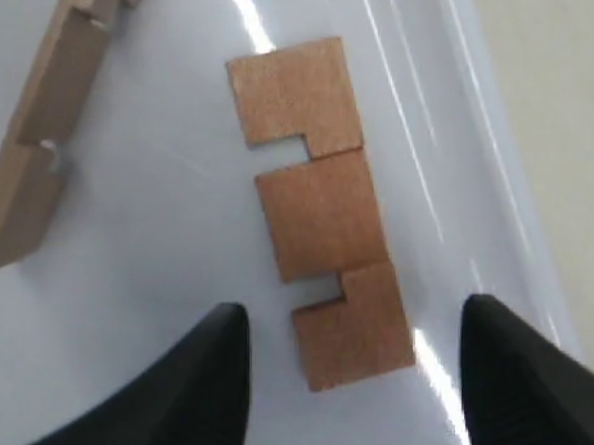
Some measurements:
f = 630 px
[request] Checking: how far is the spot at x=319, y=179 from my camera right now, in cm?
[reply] Estimated at 14.0 cm.
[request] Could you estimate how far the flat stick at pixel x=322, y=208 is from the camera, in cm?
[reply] Roughly 14.1 cm from the viewpoint.
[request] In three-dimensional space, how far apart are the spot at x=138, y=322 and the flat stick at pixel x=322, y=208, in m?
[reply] Looks like 0.048 m.
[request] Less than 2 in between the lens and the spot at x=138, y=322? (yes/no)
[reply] No.
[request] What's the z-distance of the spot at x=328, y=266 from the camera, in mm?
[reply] Approximately 143 mm.
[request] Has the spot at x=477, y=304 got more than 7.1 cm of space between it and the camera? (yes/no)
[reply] Yes.
